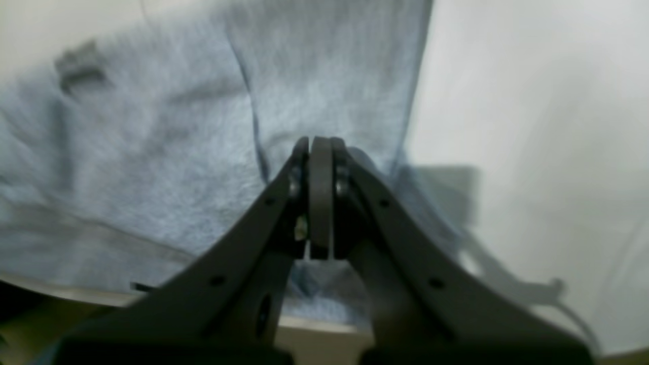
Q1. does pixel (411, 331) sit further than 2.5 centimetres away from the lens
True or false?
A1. True

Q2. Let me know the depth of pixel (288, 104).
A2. I'd estimate 15.7 centimetres.

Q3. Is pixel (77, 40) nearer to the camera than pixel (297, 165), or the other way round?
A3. Pixel (297, 165) is closer.

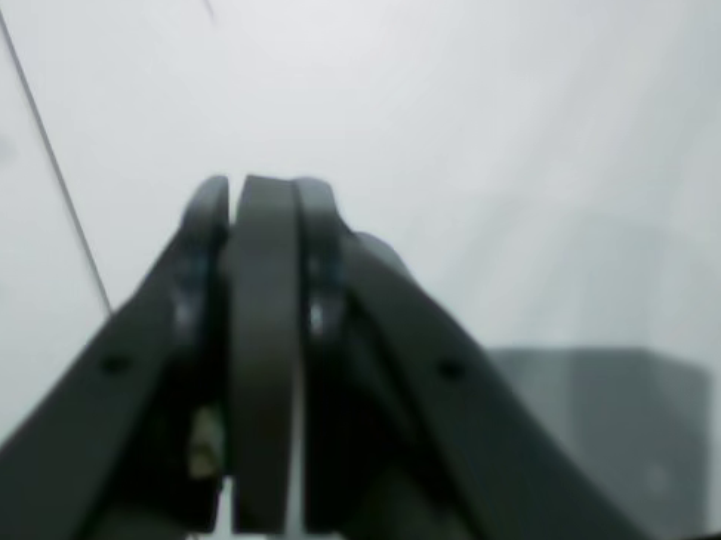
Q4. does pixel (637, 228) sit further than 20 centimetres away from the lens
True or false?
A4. False

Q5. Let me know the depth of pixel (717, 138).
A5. I'd estimate 14.2 centimetres.

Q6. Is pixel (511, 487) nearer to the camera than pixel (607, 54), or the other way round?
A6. Pixel (511, 487) is closer.

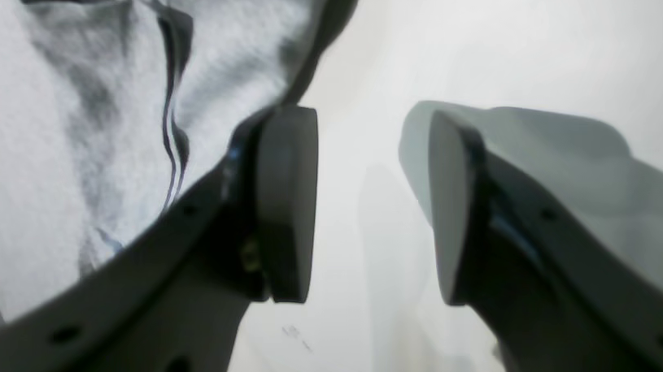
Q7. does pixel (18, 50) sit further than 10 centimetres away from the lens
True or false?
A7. True

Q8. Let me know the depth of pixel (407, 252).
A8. I'd estimate 14.8 centimetres.

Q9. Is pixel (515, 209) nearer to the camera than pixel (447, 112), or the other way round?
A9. Pixel (515, 209) is closer.

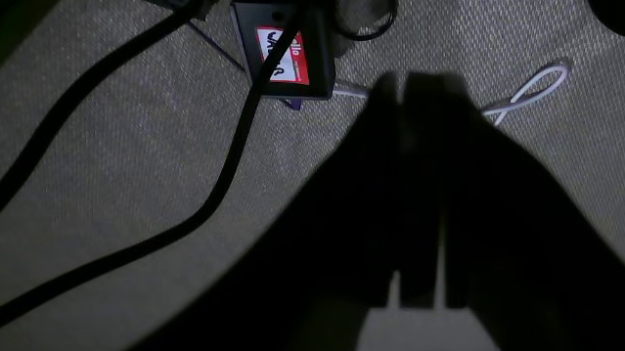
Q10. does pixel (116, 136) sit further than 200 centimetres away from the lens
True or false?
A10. False

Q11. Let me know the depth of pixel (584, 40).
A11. I'd estimate 62.8 centimetres.

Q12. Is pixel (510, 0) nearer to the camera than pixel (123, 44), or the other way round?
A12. Pixel (510, 0) is closer.

